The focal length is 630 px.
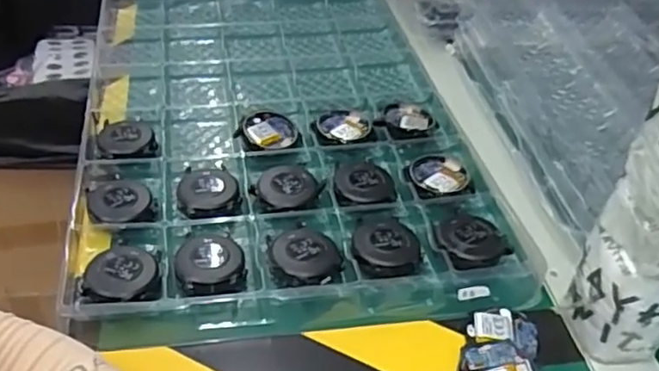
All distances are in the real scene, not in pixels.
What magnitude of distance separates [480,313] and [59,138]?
0.632 meters

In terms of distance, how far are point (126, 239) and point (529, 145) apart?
0.304 meters

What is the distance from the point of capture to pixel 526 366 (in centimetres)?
35.5

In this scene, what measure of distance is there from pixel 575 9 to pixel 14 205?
0.767 metres

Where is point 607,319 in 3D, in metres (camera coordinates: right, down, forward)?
(0.152, 0.073, 0.356)

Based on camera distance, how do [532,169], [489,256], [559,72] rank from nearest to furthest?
[489,256] < [532,169] < [559,72]

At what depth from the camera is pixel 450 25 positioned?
24.98 inches

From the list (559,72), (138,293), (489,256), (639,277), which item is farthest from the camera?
(559,72)

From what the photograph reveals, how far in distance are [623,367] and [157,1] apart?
554 millimetres

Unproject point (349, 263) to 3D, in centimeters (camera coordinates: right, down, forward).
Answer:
(1.2, 4.9, 39.8)

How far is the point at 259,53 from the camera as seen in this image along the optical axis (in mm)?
623

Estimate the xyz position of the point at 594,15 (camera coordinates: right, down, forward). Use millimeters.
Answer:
(257, -166, 635)

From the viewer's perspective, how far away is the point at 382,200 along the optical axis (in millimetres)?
453

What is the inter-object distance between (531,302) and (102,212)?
28.5cm

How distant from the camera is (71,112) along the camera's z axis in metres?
0.779

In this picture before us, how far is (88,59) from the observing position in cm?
119.7

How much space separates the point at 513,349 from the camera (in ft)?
1.198

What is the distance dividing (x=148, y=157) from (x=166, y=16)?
0.855 feet

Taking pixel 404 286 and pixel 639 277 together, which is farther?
pixel 404 286

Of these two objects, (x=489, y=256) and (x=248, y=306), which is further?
(x=489, y=256)

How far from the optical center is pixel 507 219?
0.454 metres

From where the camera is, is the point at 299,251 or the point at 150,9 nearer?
the point at 299,251

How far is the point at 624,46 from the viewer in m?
0.611
